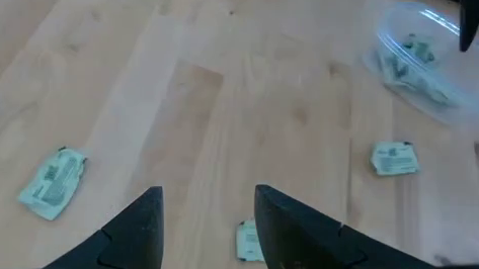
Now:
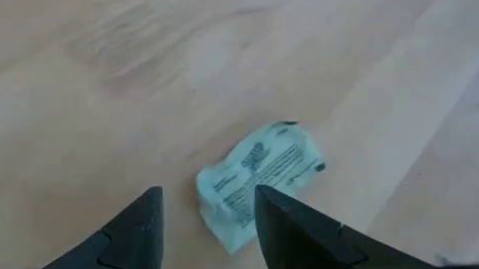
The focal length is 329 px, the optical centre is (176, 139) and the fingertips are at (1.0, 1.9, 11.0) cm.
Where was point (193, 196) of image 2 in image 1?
[24, 205]
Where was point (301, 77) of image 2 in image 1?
[64, 124]
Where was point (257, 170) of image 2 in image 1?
[54, 178]
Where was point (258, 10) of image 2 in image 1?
[31, 105]
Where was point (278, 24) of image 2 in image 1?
[44, 105]
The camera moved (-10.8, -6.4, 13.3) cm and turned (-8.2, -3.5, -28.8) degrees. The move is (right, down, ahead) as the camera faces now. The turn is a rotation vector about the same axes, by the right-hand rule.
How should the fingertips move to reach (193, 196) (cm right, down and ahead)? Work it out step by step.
Match in image 1: (24, 205)
Lens distortion: small
Without the rotation = (24, 205) rotated by (8.2, 3.5, 28.8) degrees = (46, 84)
Disparity in x = 46 - 193 = -147 px
Pixels from centre = 46 - 176 = -130 px
Depth = (focal length · move right - pixels from centre · move ahead) / disparity = (329 · (-10.8) - (-130) · 13.3) / (-147) = (-3553.2 - (-1729)) / (-147) = -1824.2 / (-147) = 12.4 cm
Right of the camera = (x - centre x) · depth / focal length = (193 - 176) · 12.4 / 329 = 0.6 cm
Down from the camera = (y - centre y) · depth / focal length = (196 - 139) · 12.4 / 329 = 2.1 cm
From the fingertips = (right, down, depth) - fingertips = (0.6, 2.1, 12.4) - (1.0, 1.9, 11.0) = (-0.4, 0.2, 1.4) cm
Between the fingers? maybe
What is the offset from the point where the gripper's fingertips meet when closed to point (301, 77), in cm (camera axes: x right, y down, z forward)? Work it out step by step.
Match in image 1: (64, 124)
Lens distortion: small
Without the rotation = (64, 124) rotated by (8.2, 3.5, 28.8) degrees = (115, 31)
Disparity in x = 115 - 301 = -186 px
Pixels from centre = 115 - 176 = -61 px
Depth = (focal length · move right - pixels from centre · move ahead) / disparity = (329 · (-10.8) - (-61) · 13.3) / (-186) = (-3553.2 - (-811.3)) / (-186) = -2741.9 / (-186) = 14.7 cm
Right of the camera = (x - centre x) · depth / focal length = (301 - 176) · 14.7 / 329 = 5.6 cm
Down from the camera = (y - centre y) · depth / focal length = (77 - 139) · 14.7 / 329 = -2.8 cm
From the fingertips = (right, down, depth) - fingertips = (5.6, -2.8, 14.7) - (1.0, 1.9, 11.0) = (4.6, -4.7, 3.7) cm
Between the fingers? no
